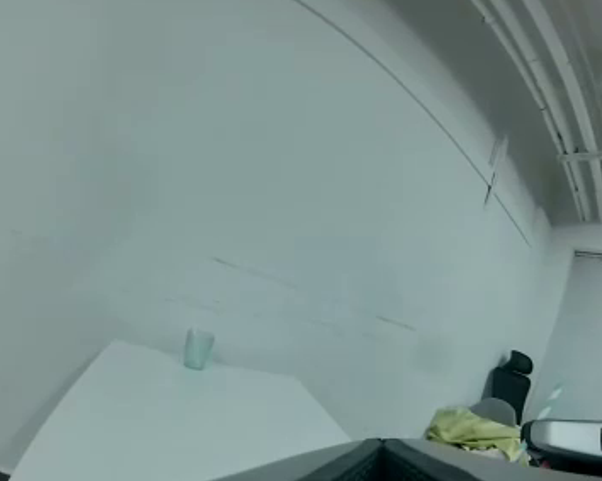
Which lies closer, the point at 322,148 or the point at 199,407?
the point at 199,407

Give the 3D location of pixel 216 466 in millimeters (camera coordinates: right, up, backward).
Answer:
(-161, -338, -315)

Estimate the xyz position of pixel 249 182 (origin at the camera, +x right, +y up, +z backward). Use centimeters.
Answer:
(-17.4, 19.4, -91.2)

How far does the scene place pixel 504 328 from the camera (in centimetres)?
154.2

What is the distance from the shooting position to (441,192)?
1.256 m

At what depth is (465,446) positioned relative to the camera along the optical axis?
0.959 metres

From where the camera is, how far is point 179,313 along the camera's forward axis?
0.806m

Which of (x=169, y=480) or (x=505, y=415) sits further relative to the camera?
(x=505, y=415)

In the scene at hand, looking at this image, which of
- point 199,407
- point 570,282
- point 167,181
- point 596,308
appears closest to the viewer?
point 199,407

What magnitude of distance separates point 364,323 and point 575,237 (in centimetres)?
253.3

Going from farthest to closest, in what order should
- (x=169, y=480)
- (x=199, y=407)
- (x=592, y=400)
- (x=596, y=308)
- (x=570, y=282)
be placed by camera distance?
(x=570, y=282) > (x=596, y=308) > (x=592, y=400) > (x=199, y=407) > (x=169, y=480)

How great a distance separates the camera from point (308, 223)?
0.982 metres

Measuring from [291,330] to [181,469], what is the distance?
66.7 centimetres

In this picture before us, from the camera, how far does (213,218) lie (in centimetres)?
86.6

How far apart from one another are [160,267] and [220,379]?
15.20 inches

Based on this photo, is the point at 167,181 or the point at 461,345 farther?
the point at 461,345

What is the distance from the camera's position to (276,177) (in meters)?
0.947

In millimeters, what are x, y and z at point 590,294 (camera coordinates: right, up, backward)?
(2539, -293, -1342)

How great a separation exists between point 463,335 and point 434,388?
0.402 metres

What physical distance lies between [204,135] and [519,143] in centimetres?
225.2

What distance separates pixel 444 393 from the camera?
126.2cm

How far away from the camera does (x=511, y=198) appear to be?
1582mm

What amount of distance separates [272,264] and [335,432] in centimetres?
58.9
